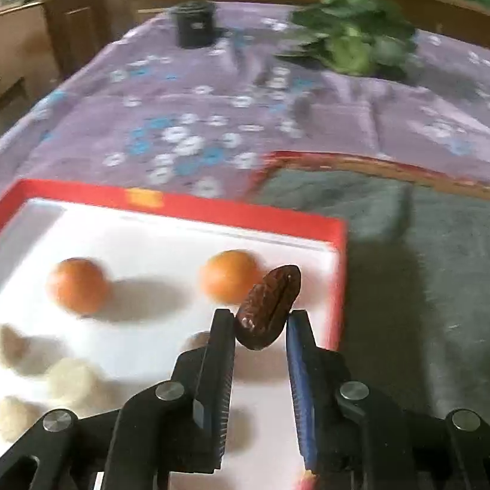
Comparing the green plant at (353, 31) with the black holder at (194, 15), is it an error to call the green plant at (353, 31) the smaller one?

yes

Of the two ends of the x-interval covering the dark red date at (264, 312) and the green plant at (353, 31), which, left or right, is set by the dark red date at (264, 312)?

left

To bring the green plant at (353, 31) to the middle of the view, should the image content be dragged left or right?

left

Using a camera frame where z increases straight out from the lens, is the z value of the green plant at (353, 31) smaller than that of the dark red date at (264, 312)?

no

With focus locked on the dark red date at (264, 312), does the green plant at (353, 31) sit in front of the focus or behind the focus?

behind the focus

